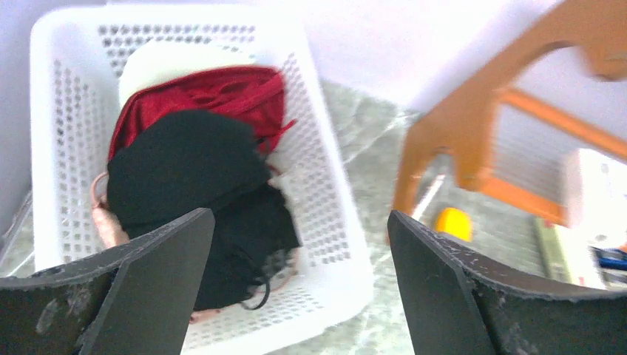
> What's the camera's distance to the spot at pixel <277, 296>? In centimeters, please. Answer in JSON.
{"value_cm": 33.2}
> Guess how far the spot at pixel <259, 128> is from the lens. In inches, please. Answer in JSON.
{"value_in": 15.0}
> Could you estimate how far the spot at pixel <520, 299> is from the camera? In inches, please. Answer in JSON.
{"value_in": 2.2}
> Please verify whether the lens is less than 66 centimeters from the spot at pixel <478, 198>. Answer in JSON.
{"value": true}
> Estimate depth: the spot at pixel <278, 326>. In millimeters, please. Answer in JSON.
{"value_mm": 268}
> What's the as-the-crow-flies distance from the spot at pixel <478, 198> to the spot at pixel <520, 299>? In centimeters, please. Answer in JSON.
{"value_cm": 49.0}
